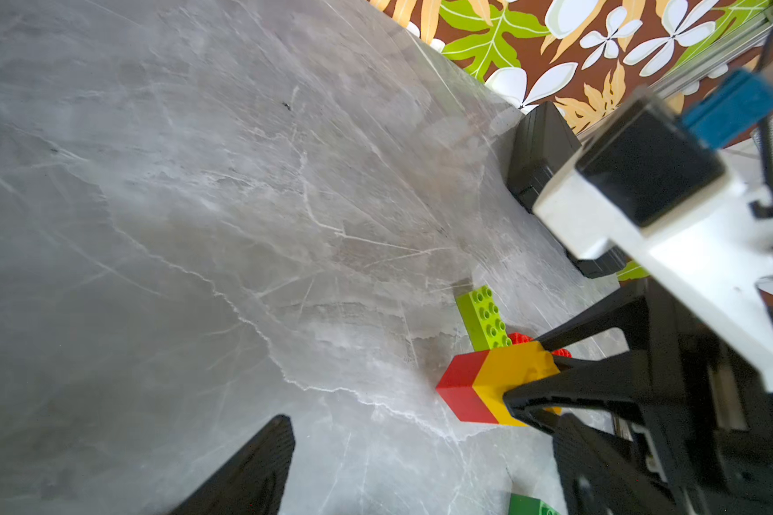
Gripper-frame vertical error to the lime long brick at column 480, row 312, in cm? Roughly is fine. Shift 8cm down.
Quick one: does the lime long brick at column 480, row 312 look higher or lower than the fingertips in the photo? In the photo, the lime long brick at column 480, row 312 appears higher than the fingertips.
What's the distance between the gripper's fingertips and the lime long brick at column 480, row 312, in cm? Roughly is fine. 19cm away.
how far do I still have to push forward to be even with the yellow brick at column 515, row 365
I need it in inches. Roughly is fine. Around 3in to go.
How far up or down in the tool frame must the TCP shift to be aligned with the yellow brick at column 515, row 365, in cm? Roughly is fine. Go 4cm down.
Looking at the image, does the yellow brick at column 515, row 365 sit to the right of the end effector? Yes
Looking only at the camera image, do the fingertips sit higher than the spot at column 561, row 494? Yes.
